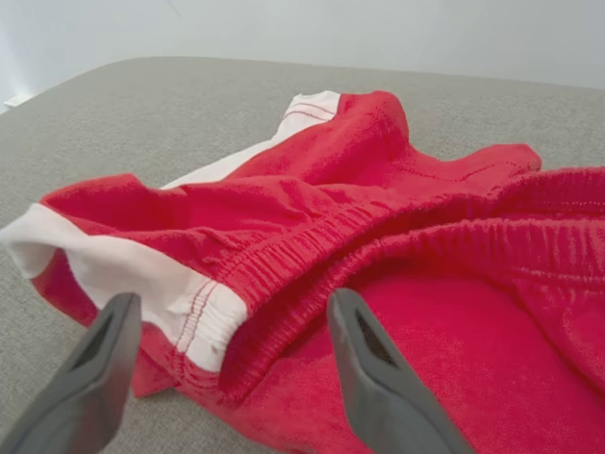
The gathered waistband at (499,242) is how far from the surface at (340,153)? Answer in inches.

4

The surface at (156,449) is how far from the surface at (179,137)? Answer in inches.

11

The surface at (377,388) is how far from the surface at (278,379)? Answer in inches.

3

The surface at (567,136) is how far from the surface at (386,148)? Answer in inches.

4

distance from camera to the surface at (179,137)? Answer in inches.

15

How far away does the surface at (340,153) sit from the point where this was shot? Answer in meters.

0.23

